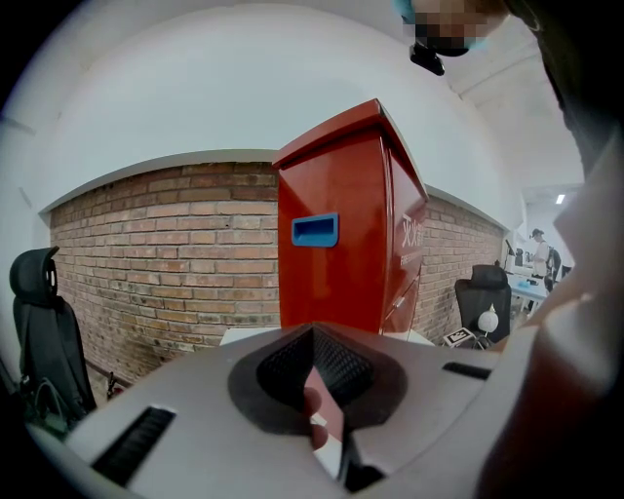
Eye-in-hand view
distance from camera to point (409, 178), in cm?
About 18.2 cm
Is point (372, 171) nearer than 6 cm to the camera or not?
No
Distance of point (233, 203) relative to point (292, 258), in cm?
About 46.6 cm
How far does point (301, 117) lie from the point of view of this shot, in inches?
About 16.5 in
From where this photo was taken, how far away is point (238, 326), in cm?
About 57.3 cm
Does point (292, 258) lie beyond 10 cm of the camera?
Yes
